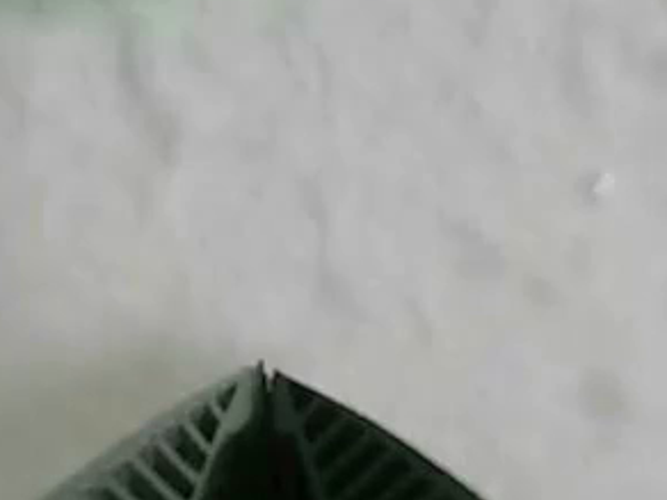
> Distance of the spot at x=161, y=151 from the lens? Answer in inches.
It's roughly 6.2 in from the lens.
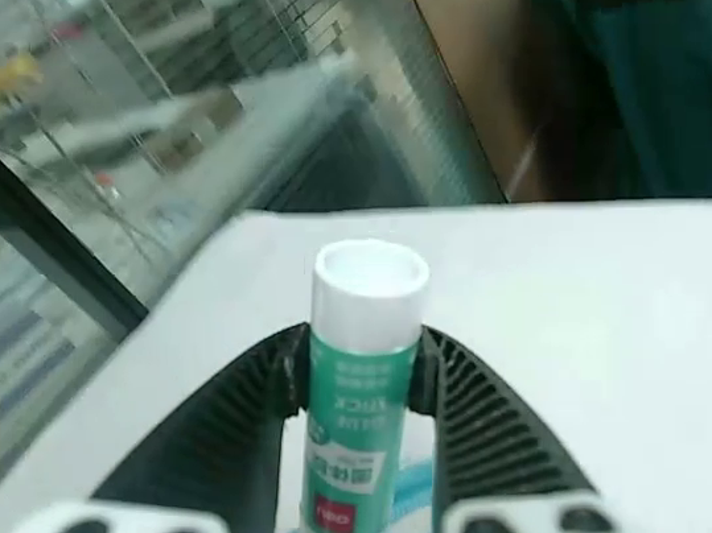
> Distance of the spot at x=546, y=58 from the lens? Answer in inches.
It's roughly 50.1 in from the lens.
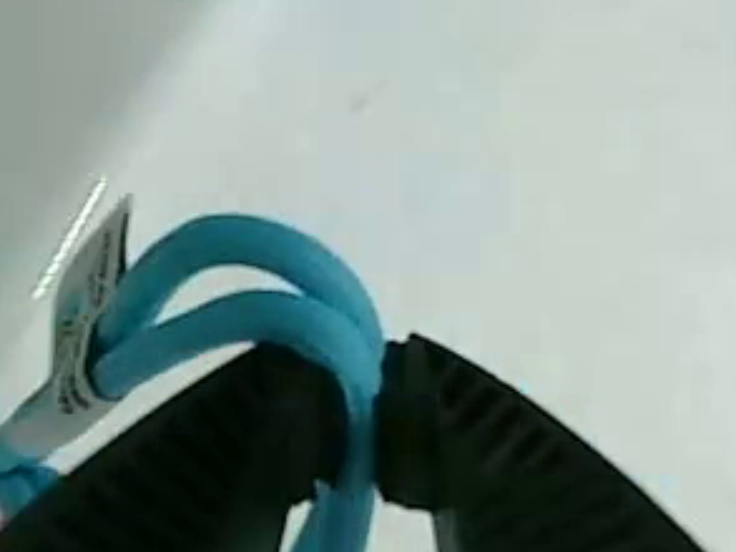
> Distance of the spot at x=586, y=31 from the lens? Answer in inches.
It's roughly 11.8 in from the lens.
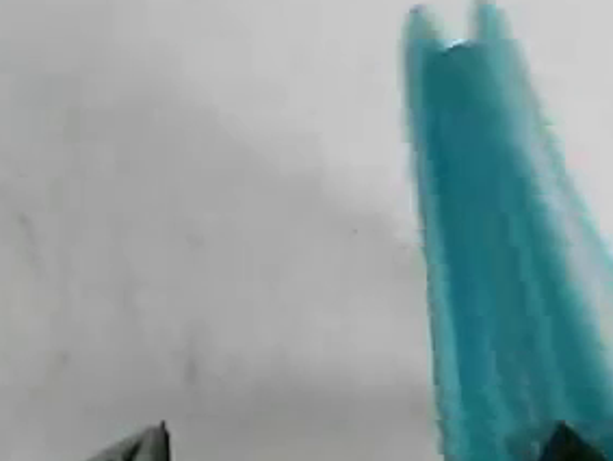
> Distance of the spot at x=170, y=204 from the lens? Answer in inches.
It's roughly 12.2 in from the lens.
